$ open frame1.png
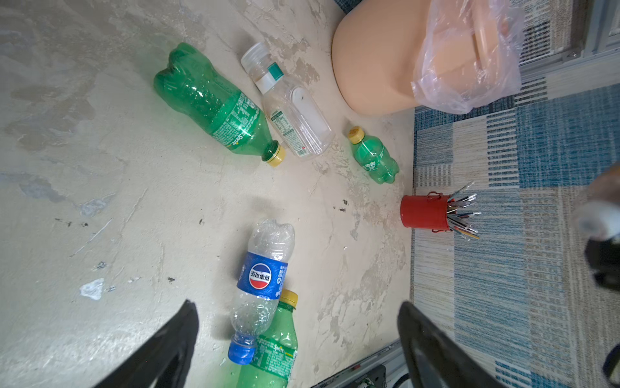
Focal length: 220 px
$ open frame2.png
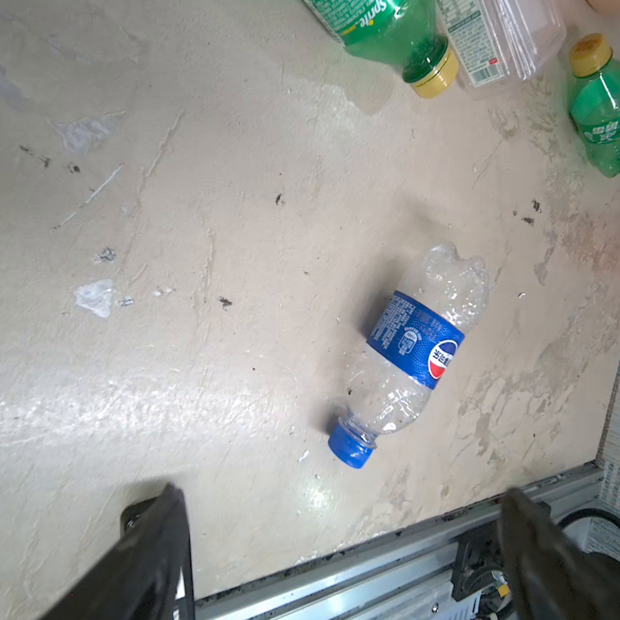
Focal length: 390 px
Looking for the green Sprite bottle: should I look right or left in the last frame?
right
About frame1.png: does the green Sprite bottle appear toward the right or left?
left
